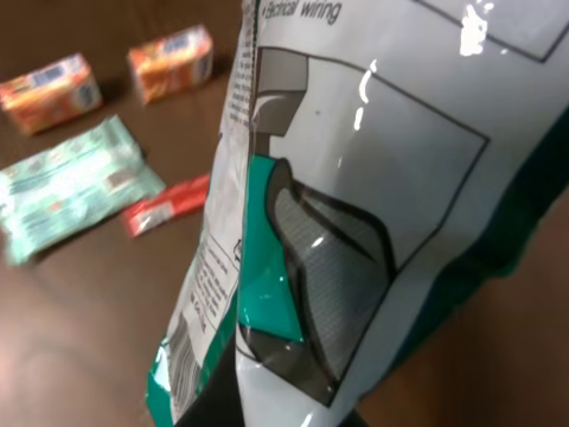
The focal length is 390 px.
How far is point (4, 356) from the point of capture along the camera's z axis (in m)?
0.288

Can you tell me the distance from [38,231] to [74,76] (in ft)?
0.443

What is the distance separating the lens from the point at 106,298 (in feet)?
1.041

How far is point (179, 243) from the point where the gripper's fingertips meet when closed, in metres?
0.266

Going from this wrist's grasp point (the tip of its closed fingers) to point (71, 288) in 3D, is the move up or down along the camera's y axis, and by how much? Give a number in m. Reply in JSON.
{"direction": "down", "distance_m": 0.029}

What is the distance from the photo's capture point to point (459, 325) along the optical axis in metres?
0.379

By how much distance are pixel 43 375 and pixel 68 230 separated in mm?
115

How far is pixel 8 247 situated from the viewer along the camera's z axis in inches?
12.29

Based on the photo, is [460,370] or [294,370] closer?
[294,370]

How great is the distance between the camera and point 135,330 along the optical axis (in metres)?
0.315

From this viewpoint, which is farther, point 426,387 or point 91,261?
point 426,387

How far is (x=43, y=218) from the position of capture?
1.000ft

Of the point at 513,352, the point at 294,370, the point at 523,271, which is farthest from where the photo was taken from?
the point at 523,271

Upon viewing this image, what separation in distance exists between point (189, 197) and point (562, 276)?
0.397 metres

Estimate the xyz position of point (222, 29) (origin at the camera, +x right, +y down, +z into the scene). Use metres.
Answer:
(-0.071, -0.208, 0.429)

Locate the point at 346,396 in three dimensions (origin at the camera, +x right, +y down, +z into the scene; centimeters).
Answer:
(1.1, 3.1, 6.6)

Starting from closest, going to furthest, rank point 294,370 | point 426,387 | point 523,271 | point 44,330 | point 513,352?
point 294,370
point 44,330
point 426,387
point 513,352
point 523,271

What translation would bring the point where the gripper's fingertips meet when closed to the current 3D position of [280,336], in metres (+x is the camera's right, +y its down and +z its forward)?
(0.005, -0.013, -0.028)

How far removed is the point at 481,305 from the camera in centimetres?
39.0

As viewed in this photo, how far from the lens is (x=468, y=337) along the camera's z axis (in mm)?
377

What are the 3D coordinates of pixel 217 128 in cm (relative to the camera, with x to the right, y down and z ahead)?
(-6.9, -8.6, 38.9)

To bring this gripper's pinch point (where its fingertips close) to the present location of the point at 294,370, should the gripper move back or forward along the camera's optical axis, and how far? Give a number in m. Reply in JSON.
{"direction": "back", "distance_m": 0.029}

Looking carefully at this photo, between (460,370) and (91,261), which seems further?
(460,370)

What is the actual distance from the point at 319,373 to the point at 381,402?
31.8 cm

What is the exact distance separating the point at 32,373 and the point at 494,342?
41.1cm

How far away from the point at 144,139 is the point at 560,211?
1.508ft

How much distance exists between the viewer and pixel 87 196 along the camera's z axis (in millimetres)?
321
